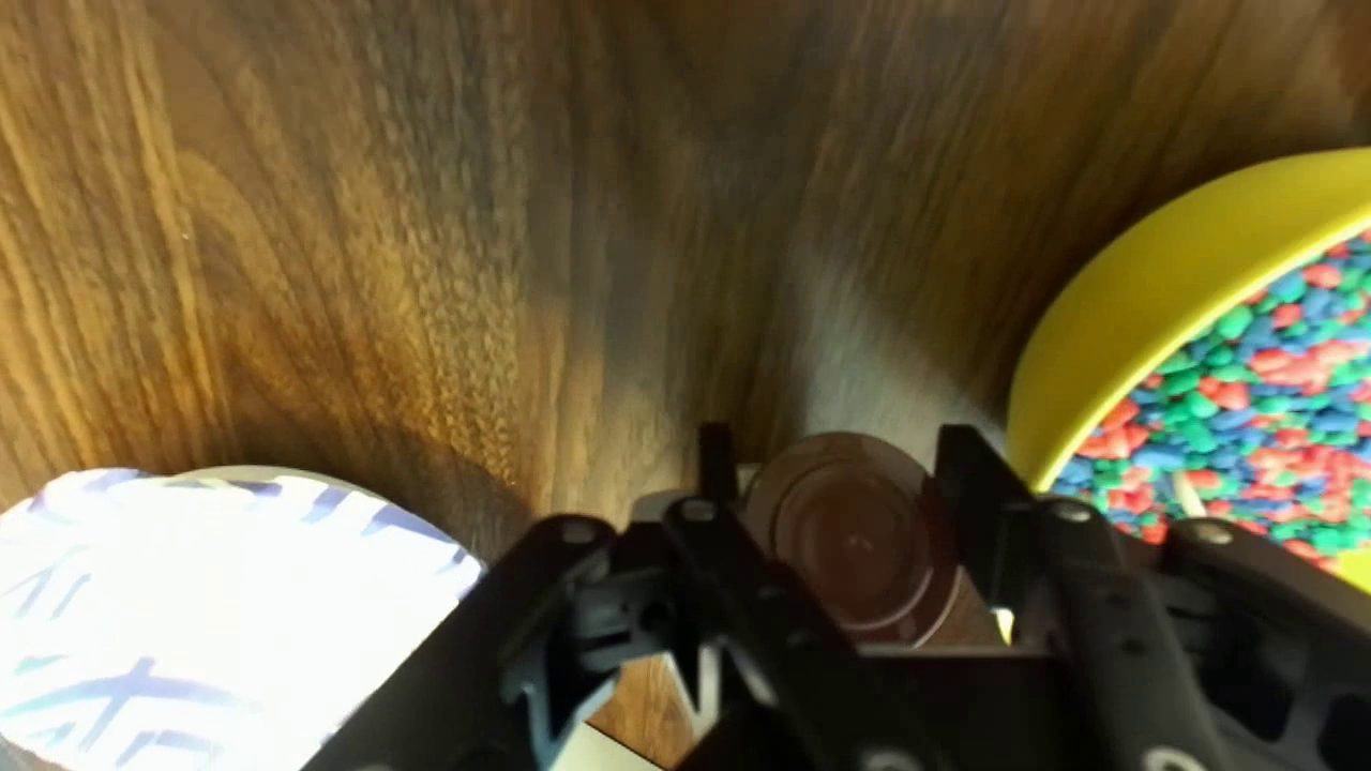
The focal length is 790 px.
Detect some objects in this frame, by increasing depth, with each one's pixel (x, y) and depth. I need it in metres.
yellow bowl: [1170, 276], 0.156 m
white blue patterned cloth: [148, 623], 0.232 m

